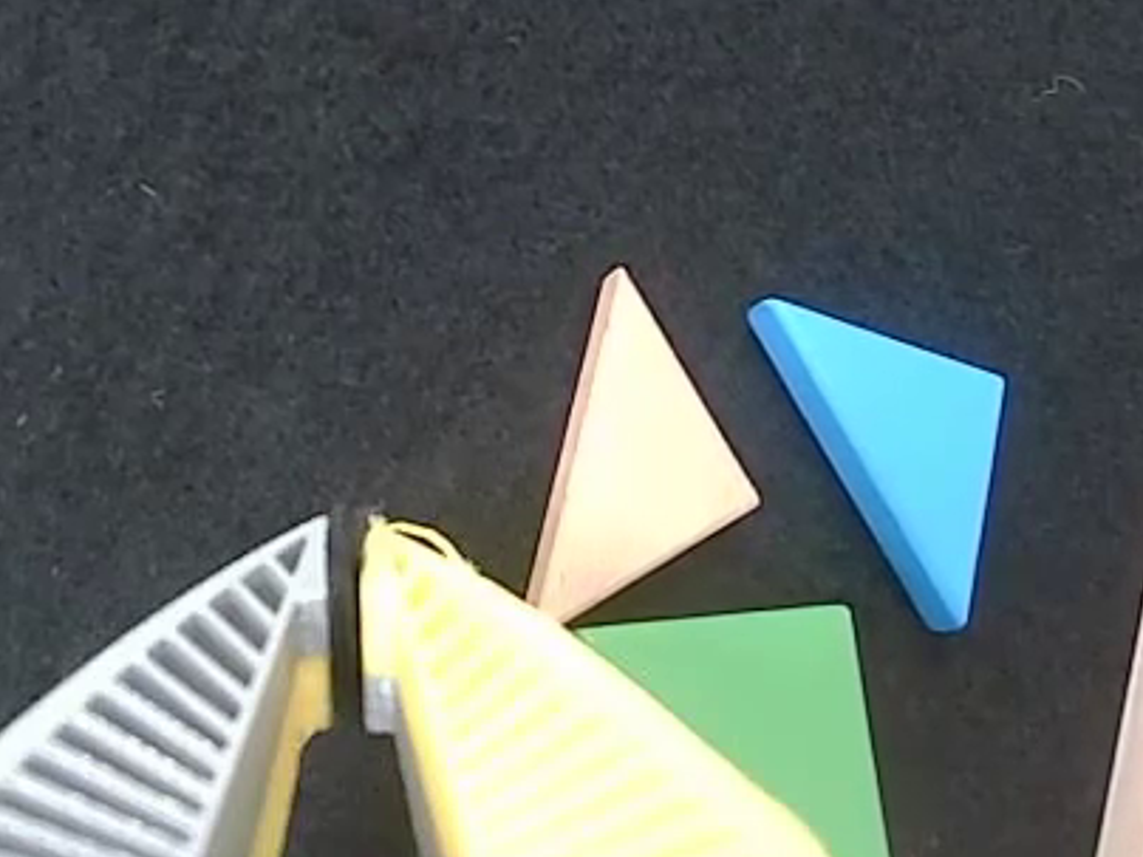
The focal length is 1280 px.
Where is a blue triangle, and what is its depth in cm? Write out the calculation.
Location: (903, 417)
Opposite edges: (838, 477), (1002, 381)
Apparent size = √((1002 − 838)² + (477 − 381)²) = 190 px
Real size ≈ 2.5 cm
Distance from the camera = focal length × real size / apparent size = 1280 × 2.5 / 190 = 16.8 cm
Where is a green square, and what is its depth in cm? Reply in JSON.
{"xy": [765, 683], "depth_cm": 15.3}
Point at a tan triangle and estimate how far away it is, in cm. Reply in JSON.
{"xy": [652, 479], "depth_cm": 15.7}
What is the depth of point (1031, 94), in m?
0.19
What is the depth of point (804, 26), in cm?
18.4
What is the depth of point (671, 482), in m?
0.16
